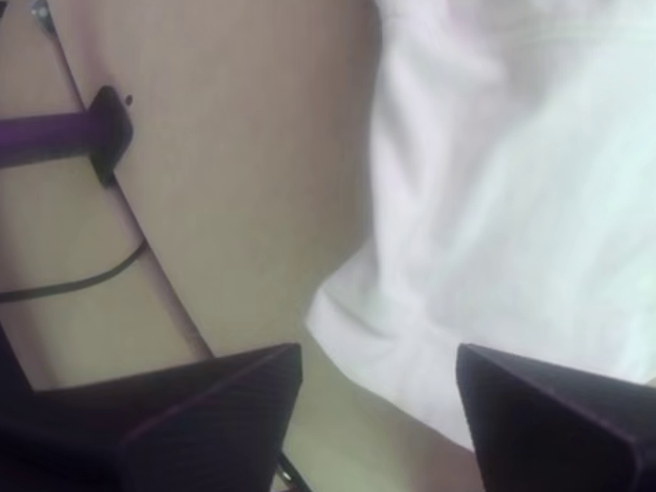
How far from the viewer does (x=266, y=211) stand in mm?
227

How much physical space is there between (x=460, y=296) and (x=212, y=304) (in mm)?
144

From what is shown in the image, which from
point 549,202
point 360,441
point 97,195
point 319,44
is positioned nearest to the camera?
point 549,202

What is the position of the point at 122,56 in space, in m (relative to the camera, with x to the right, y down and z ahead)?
(-0.133, -0.117, 0.262)

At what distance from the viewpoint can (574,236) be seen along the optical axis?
0.16 m

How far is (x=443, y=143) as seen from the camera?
170mm

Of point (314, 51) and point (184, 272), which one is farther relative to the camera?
point (184, 272)

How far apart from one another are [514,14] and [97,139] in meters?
0.24

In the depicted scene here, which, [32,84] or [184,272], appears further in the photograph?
[32,84]

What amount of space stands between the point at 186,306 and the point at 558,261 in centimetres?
20.9

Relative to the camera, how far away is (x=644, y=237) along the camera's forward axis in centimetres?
14.2

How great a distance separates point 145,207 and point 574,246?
0.24 metres

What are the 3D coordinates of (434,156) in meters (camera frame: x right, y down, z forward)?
(0.040, -0.033, 0.171)

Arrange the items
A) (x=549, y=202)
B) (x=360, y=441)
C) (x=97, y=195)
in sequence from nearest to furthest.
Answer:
1. (x=549, y=202)
2. (x=360, y=441)
3. (x=97, y=195)

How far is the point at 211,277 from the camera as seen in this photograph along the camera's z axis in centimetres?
25.9

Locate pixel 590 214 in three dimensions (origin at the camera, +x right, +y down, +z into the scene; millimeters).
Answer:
(95, -11, 151)

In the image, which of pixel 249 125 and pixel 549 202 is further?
pixel 249 125

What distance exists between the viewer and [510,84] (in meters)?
0.16

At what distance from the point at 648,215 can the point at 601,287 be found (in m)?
0.03

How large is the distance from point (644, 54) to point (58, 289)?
451 mm

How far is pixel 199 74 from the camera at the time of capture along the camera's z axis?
0.757 ft

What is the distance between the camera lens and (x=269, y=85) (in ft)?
0.69

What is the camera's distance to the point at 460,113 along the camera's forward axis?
16.6cm
